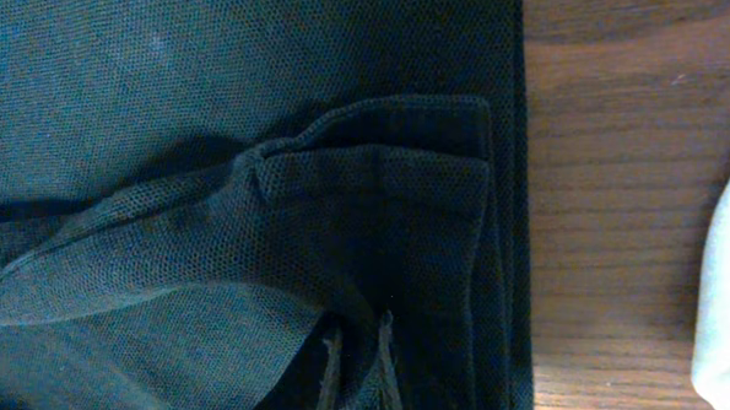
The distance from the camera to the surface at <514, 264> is eighty-six millimetres.
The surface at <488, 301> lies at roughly eighty-seven millimetres from the camera.
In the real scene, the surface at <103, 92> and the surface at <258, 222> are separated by forty-eight millimetres, point to point.
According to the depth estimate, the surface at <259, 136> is eighty-nine millimetres from the camera.
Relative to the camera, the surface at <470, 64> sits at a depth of seventy-six millimetres.
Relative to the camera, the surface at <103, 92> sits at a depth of ninety-one millimetres.
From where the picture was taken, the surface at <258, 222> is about eighty-eight millimetres away.
